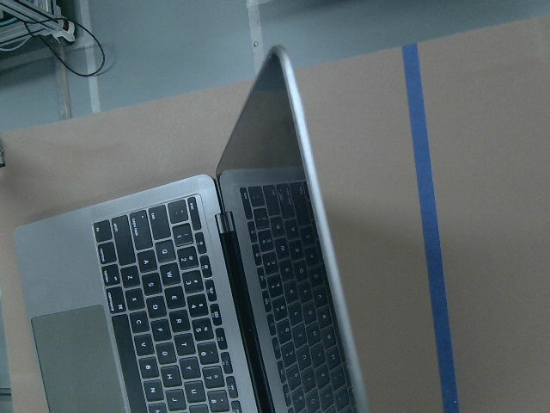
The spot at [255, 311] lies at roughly 30.4 cm from the camera.
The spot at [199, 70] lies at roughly 123.6 cm from the camera.
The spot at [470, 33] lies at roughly 26.6 cm from the camera.
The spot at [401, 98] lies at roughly 28.1 cm from the camera.
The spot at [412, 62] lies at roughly 27.8 cm from the camera.
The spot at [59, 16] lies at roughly 131.5 cm from the camera.
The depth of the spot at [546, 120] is 25.5 cm.
